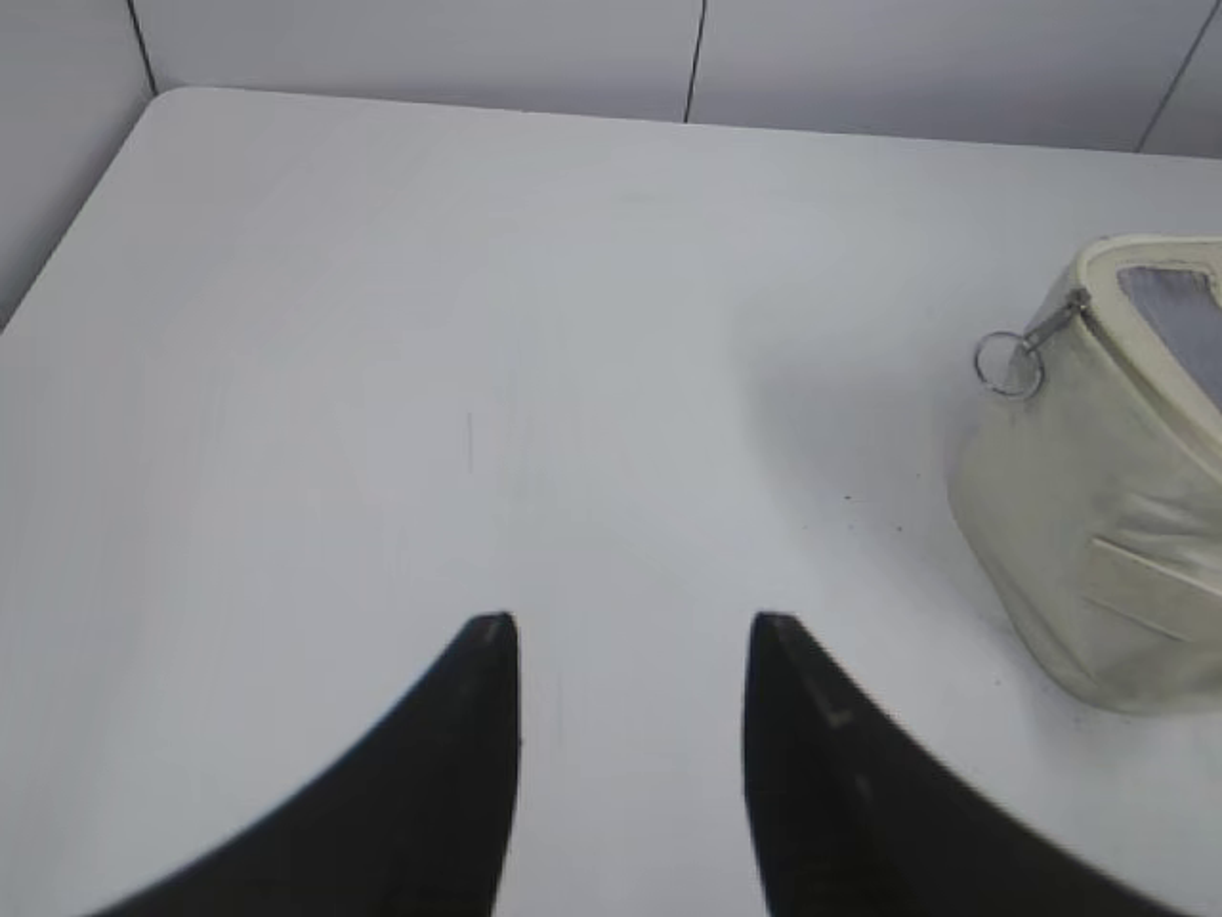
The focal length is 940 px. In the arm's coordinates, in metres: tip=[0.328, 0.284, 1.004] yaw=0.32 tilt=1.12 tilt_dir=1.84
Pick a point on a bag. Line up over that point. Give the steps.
Bag: at (1108, 518)
Where the gripper would land: below the picture
Offset right in the picture ≈ 0.196 m
Offset up in the picture ≈ 0.158 m
Picture right, in the arm's axes = (cos(yaw), sin(yaw)) = (cos(0.32), sin(0.32)) = (0.949, 0.315)
Picture up, in the arm's axes = (-sin(yaw), cos(yaw)) = (-0.315, 0.949)
Move = offset right · picture right + offset up · picture up = 0.196 · (0.949, 0.315) + 0.158 · (-0.315, 0.949) = (0.136, 0.212) m
Target = tip + move = (0.328, 0.284) + (0.136, 0.212) = (0.464, 0.496) m
Distance to move = √(0.136² + 0.212²) = 0.252 m
Lined up before the move (within 0.02 m)? 0.252 ≥ 0.02, so no
